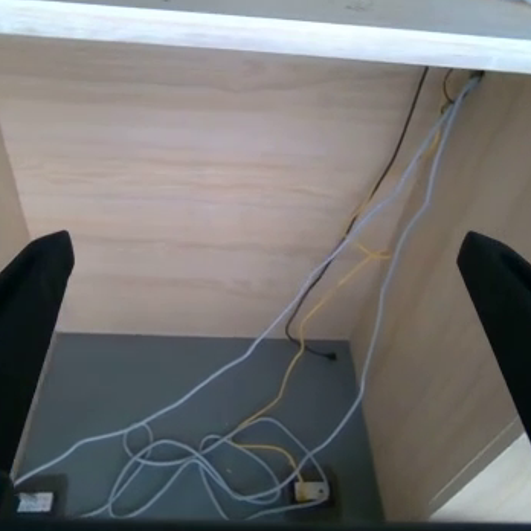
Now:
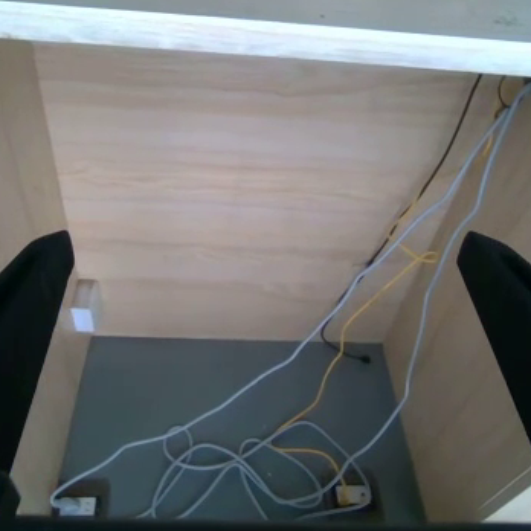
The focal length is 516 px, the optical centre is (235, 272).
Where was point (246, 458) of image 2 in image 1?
[205, 454]
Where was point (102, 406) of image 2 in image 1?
[65, 402]
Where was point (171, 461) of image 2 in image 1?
[130, 457]
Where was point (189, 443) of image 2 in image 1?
[150, 438]
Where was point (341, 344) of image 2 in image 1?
[301, 340]
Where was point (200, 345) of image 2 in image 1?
[166, 342]
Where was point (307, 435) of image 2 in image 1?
[268, 432]
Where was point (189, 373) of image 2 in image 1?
[154, 369]
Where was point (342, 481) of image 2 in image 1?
[299, 477]
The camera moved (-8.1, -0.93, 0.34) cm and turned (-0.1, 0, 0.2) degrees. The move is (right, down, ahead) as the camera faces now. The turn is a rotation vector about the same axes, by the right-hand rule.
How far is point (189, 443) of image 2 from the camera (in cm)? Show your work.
Match in image 1: (150, 438)
Lens distortion: small
With the camera's turn undone = (150, 438) rotated by (0.1, 0, -0.2) degrees = (151, 437)
Disparity in x = 151 − 189 = -38 px
Pixels from centre = 151 − 235 = -84 px
Depth = (focal length × move right − pixels from centre × move ahead) / disparity = (516 × (-8.1) − (-84) × 0.34) / (-38) = (-4179.6 − (-28.56)) / (-38) = -4151.04 / (-38) = 109.2 cm
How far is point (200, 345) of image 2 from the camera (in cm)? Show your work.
Match in image 1: (166, 342)
Lens distortion: small
With the camera's turn undone = (166, 342) rotated by (0.1, 0, -0.2) degrees = (166, 341)
Disparity in x = 166 − 200 = -34 px
Pixels from centre = 166 − 235 = -69 px
Depth = (focal length × move right − pixels from centre × move ahead) / disparity = (516 × (-8.1) − (-69) × 0.34) / (-34) = (-4179.6 − (-23.46)) / (-34) = -4156.14 / (-34) = 122.2 cm
